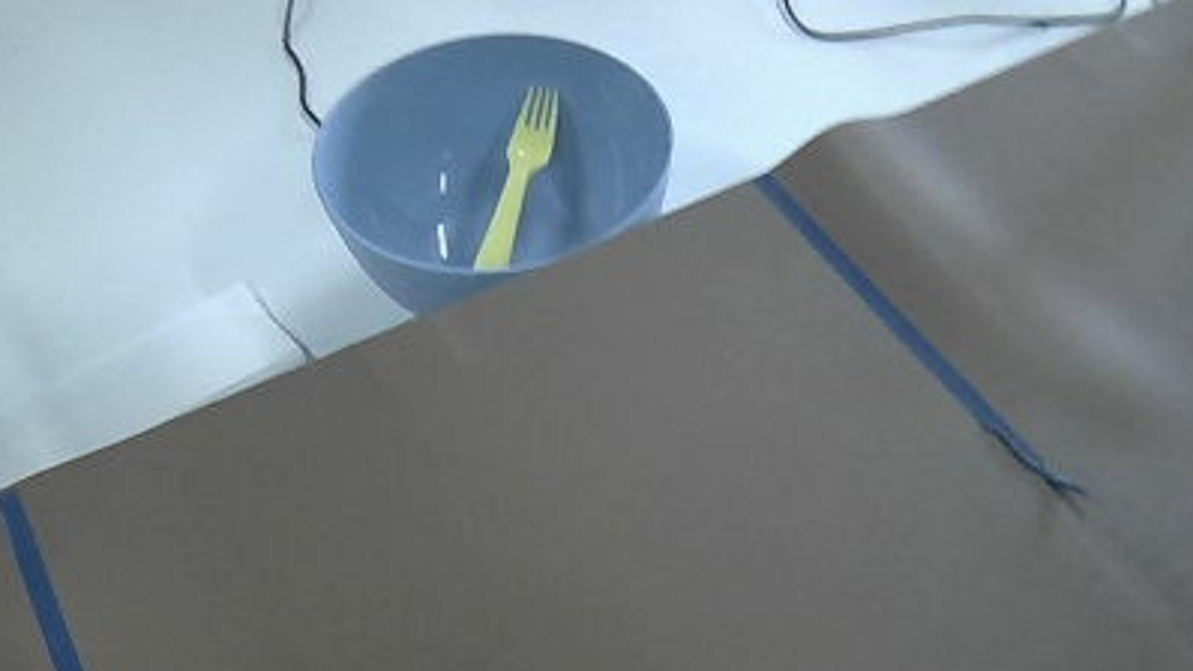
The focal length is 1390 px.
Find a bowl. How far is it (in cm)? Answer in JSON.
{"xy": [409, 151], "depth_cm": 80.3}
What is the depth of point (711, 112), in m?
0.92
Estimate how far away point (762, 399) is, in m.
0.64
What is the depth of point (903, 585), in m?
0.58
